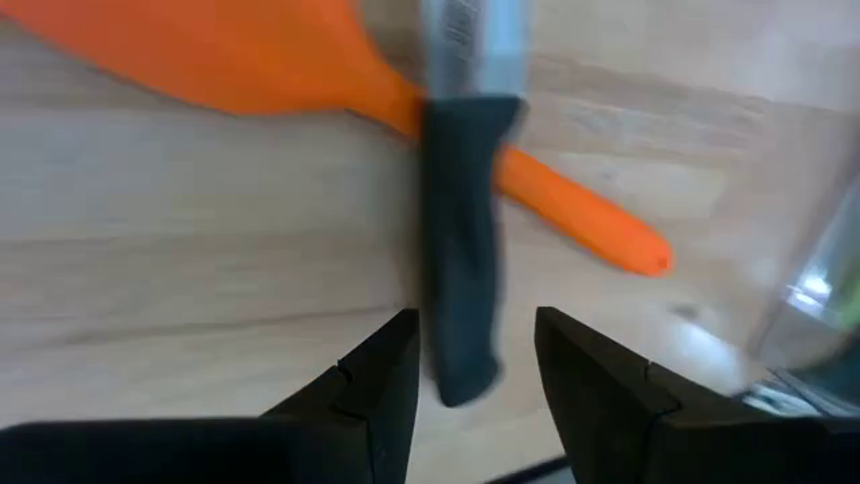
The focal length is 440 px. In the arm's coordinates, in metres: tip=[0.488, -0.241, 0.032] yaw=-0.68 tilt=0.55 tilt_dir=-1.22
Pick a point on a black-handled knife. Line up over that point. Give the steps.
Black-handled knife: pixel (458, 269)
Spot straight below the gripper: (447, 290)
Gap right in the picture ≈ 0.004 m
Gap up in the picture ≈ 0.007 m
Picture right, in the arm's axes = (cos(yaw), sin(yaw)) = (cos(-0.68), sin(-0.68)) = (0.778, -0.629)
Picture up, in the arm's axes = (-sin(yaw), cos(yaw)) = (0.629, 0.778)
Move = gap right · picture right + gap up · picture up = 0.004 · (0.778, -0.629) + 0.007 · (0.629, 0.778) = (0.008, 0.003) m
New position = tip + move = (0.488, -0.241) + (0.008, 0.003) = (0.496, -0.238) m
Distance to move = √(0.008² + 0.003²) = 0.009 m
Lined up before the move (within 0.02 m)? 0.009 < 0.02, so yes
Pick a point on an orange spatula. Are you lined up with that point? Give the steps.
Orange spatula: pixel (242, 54)
Spot straight below the gripper: (447, 290)
Gap right in the picture ≈ -0.037 m
Gap up in the picture ≈ 0.064 m
Picture right, in the arm's axes = (cos(yaw), sin(yaw)) = (cos(-0.68), sin(-0.68)) = (0.778, -0.629)
Picture up, in the arm's axes = (-sin(yaw), cos(yaw)) = (0.629, 0.778)
Move = gap right · picture right + gap up · picture up = -0.037 · (0.778, -0.629) + 0.064 · (0.629, 0.778) = (0.011, 0.073) m
New position = tip + move = (0.488, -0.241) + (0.011, 0.073) = (0.499, -0.168) m
Distance to move = √(0.011² + 0.073²) = 0.074 m
Lined up (within 0.02 m)? 0.074 ≥ 0.02, so no
